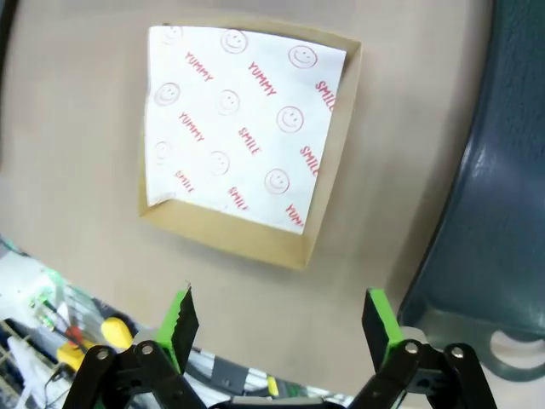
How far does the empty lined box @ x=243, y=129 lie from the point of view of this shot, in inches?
8 inches
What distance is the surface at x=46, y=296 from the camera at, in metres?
0.51 metres
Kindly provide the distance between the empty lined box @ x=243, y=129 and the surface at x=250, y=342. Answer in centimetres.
19 centimetres
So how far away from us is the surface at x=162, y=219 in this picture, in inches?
9 inches
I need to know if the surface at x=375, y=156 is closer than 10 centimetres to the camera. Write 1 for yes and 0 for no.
0
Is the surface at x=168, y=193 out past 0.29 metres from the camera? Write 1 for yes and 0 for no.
0
